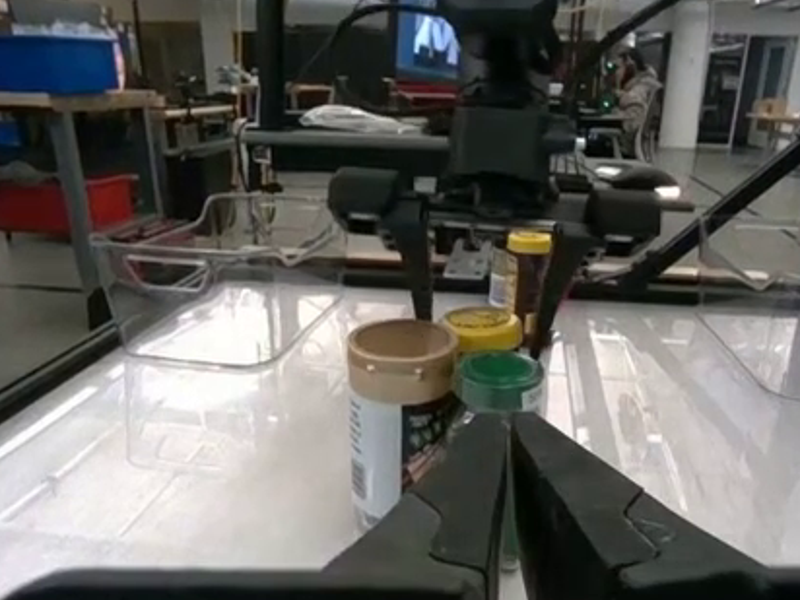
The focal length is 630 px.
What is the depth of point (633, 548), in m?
0.061
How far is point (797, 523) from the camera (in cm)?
37.8
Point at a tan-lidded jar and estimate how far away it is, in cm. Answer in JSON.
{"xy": [402, 350], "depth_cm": 31.7}
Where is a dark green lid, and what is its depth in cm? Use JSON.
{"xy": [498, 387], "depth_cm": 26.7}
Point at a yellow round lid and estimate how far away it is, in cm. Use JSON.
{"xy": [486, 329], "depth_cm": 33.5}
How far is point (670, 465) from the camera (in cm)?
43.5
